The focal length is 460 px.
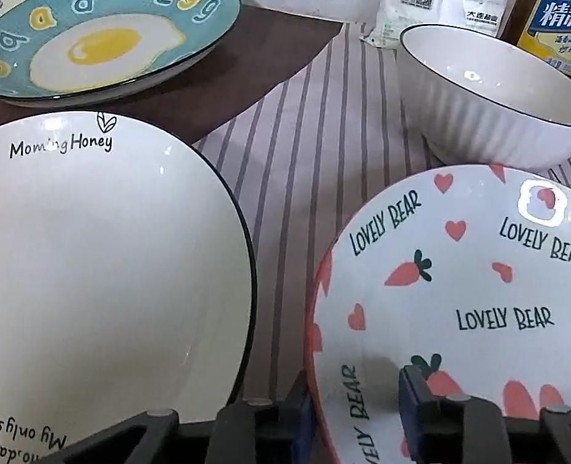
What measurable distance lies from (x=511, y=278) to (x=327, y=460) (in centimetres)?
12.3

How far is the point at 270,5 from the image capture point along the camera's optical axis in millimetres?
376

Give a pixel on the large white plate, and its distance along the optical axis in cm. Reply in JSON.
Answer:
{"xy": [41, 287], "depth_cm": 18.8}

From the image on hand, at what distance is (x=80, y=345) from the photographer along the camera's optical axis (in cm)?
17.6

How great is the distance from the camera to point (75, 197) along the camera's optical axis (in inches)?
8.31

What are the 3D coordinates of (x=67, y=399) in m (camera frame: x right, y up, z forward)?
(-0.087, -0.062, 0.159)

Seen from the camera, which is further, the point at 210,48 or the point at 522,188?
the point at 210,48

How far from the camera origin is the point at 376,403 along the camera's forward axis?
15.0 cm

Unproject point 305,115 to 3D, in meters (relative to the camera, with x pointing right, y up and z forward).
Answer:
(0.011, 0.071, 0.279)

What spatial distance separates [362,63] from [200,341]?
9.50 inches

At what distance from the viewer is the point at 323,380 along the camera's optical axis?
0.14m

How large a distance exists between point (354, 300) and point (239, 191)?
91 mm

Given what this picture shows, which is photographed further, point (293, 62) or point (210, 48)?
point (293, 62)

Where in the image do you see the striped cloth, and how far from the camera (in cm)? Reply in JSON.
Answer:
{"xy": [301, 138], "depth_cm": 26.5}

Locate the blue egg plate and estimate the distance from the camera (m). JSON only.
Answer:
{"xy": [102, 39], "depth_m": 0.313}

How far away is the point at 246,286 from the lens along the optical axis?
6.38 inches

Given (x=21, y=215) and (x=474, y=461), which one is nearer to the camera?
(x=474, y=461)

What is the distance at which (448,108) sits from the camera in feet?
0.68

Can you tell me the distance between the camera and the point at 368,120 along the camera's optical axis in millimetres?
282

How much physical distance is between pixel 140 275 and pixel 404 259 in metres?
0.12

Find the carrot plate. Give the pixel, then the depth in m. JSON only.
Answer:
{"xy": [523, 287], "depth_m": 0.202}
